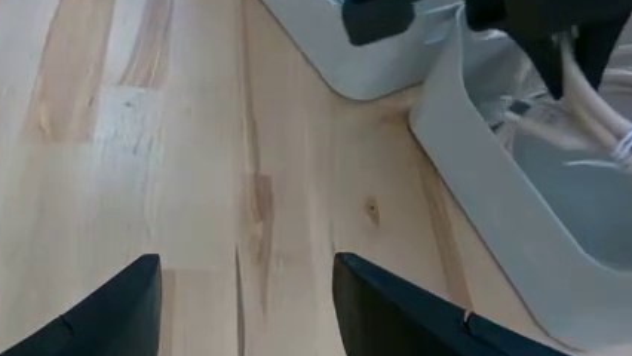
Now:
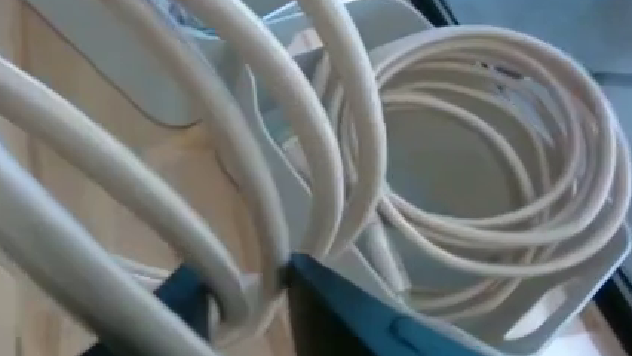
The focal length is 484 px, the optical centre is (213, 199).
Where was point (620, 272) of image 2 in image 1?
out of view
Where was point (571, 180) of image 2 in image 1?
out of view
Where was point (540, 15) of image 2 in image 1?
out of view
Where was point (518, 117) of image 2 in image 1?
out of view
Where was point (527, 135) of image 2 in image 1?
out of view
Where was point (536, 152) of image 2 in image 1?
out of view
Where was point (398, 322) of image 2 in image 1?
on the gripper
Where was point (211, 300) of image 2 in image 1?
on the gripper
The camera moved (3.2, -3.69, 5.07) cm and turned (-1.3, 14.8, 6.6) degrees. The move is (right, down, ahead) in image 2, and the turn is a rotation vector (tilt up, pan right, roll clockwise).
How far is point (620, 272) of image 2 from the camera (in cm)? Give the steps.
In image 1: out of view, so can't triangulate
Estimated depth ≈ 31.4 cm
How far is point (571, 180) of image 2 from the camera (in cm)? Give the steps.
In image 1: out of view, so can't triangulate
Estimated depth ≈ 23.3 cm
